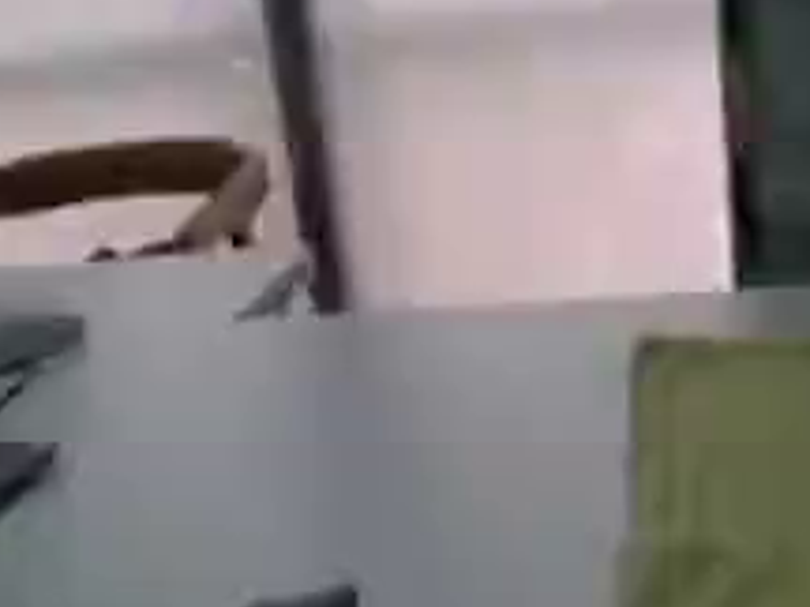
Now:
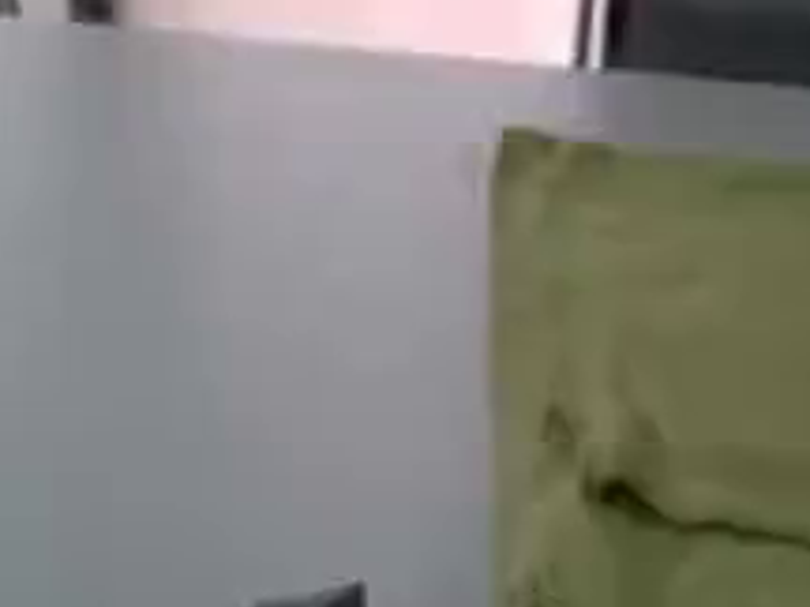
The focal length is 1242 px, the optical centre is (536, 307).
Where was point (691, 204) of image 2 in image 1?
[765, 374]
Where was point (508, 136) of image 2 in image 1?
[638, 347]
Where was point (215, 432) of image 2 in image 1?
[471, 532]
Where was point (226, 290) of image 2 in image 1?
[468, 461]
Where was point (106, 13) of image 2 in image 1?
[343, 303]
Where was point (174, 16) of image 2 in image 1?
[397, 298]
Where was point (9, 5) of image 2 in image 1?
[294, 310]
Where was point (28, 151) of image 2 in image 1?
[335, 400]
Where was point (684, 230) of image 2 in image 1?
[757, 391]
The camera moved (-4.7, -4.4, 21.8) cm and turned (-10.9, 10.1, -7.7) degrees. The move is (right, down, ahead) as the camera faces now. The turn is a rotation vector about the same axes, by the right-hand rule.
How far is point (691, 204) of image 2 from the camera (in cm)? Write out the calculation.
Match in image 1: (765, 374)
Lens distortion: small
Without the rotation = (765, 374) rotated by (10.9, -10.1, 7.7) degrees = (549, 153)
Disparity in x = 549 − 691 = -142 px
Pixels from centre = 549 − 536 = 13 px
Depth = (focal length × move right − pixels from centre × move ahead) ÷ disparity = (1242 × (-4.7) − 13 × 21.8) ÷ (-142) = (-5837.4 − 283.4) ÷ (-142) = -6120.8 ÷ (-142) = 43.1 cm
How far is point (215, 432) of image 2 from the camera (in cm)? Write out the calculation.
Match in image 1: (471, 532)
Lens distortion: small
Without the rotation = (471, 532) rotated by (10.9, -10.1, 7.7) degrees = (236, 270)
Disparity in y = 270 − 432 = -162 px
Pixels from centre = 270 − 307 = -37 px
Depth = (focal length × move down − pixels from centre × move ahead) ÷ disparity = (1242 × (-4.4) − (-37) × 21.8) ÷ (-162) = (-5464.8 − (-806.6)) ÷ (-162) = -4658.2 ÷ (-162) = 28.8 cm
